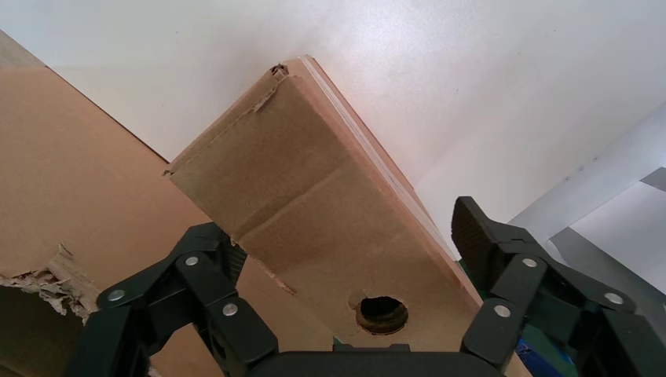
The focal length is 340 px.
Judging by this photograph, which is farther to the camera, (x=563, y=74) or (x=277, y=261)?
(x=563, y=74)

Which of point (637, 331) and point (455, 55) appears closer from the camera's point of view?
point (637, 331)

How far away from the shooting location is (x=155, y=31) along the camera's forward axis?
0.928ft

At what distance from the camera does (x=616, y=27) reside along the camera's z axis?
285 millimetres

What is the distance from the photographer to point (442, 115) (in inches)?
12.32

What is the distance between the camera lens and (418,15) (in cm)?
27.7

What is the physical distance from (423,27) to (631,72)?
19.3 cm

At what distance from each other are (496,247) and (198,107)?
284mm

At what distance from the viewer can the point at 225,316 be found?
8.6 cm

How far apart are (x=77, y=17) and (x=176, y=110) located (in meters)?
0.100

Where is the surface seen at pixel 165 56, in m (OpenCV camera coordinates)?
(-0.146, -0.118, 0.293)

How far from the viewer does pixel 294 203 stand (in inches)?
4.48

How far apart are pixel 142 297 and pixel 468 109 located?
0.297 m

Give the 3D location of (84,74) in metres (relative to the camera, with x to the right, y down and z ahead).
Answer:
(-0.220, -0.105, 0.299)

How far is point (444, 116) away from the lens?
0.314m

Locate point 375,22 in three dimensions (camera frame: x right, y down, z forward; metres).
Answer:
(0.034, -0.139, 0.278)

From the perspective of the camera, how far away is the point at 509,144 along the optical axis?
327 mm

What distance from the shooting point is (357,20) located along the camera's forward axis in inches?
10.93

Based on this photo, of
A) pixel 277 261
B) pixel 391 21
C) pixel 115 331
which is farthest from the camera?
pixel 391 21

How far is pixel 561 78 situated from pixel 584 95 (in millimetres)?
30

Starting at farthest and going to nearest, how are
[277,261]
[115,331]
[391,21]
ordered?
[391,21] > [277,261] > [115,331]

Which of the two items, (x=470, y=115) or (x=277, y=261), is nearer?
(x=277, y=261)

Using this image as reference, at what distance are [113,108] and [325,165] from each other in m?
0.299
